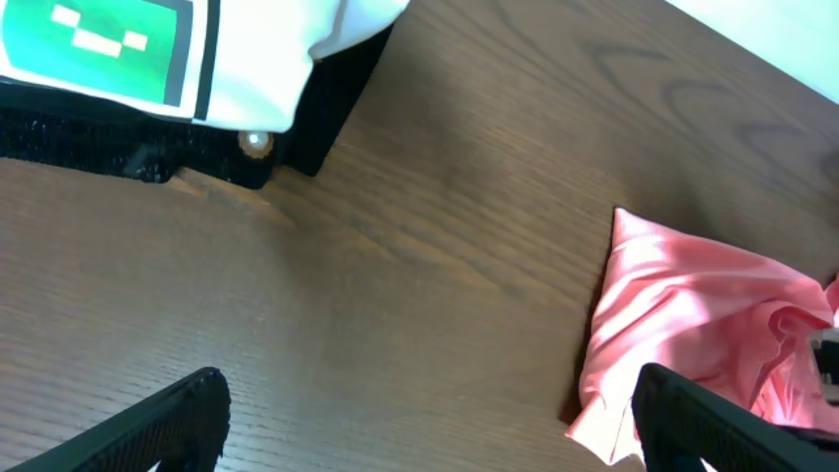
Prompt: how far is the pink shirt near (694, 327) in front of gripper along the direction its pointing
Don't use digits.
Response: nine inches

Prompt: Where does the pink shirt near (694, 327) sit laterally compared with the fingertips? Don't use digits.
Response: nine inches to the right

